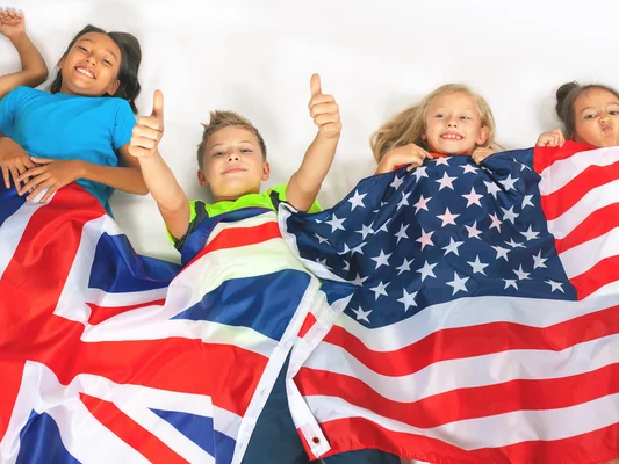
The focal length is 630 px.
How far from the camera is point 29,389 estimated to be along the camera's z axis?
1048 mm

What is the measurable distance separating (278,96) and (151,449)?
98 cm

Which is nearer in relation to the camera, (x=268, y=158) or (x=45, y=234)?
(x=45, y=234)

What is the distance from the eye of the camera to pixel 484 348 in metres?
1.14

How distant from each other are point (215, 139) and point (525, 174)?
68 centimetres

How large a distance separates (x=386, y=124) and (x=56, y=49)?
91 cm

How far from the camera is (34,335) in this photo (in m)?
1.10

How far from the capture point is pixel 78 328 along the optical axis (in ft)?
3.71

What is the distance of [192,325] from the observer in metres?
1.17

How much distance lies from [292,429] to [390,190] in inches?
21.7

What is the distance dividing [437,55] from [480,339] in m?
0.94

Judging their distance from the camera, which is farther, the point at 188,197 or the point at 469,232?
the point at 188,197

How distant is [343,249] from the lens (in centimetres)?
130

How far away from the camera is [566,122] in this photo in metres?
1.64

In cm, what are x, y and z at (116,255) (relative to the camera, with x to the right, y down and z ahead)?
(-39, 5, 126)

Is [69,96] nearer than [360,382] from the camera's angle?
No

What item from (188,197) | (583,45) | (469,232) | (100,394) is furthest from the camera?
(583,45)

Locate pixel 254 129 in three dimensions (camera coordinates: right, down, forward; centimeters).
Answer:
(-13, -25, 151)

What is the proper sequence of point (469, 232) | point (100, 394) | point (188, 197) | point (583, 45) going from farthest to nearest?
point (583, 45)
point (188, 197)
point (469, 232)
point (100, 394)

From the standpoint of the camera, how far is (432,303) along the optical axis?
119 centimetres

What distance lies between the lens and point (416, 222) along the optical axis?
1303 mm

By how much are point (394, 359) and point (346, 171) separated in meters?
0.58

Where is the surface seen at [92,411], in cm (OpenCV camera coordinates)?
(-37, 30, 107)
